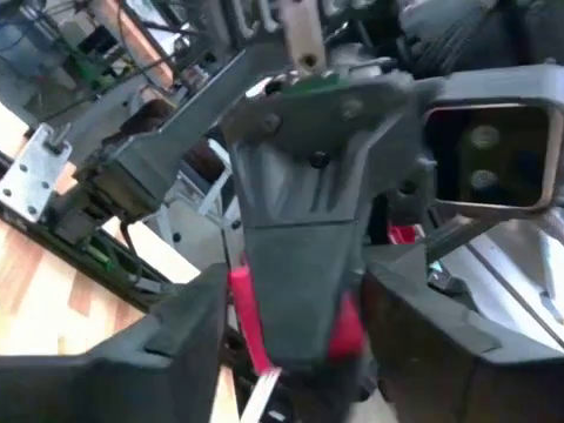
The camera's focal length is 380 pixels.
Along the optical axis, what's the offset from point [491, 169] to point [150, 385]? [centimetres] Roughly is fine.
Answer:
-10 cm
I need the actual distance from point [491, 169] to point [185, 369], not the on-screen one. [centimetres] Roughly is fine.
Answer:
14 cm
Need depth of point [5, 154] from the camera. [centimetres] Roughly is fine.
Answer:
41 cm
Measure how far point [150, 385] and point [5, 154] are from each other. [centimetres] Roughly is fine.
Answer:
47 cm
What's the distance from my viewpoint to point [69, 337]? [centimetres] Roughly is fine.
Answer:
37 cm
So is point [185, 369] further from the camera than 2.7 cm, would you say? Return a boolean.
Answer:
true
